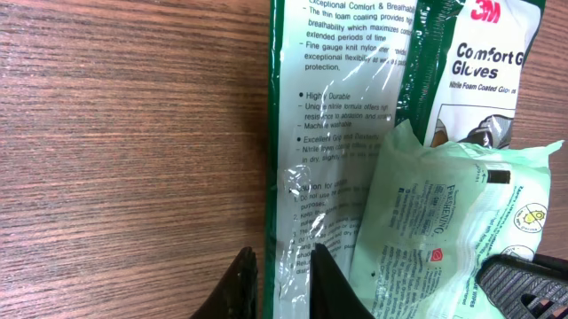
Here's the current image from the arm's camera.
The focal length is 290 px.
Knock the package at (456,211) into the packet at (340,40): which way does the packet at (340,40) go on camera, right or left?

Left.

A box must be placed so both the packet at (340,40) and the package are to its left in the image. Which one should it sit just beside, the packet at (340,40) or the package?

The package.

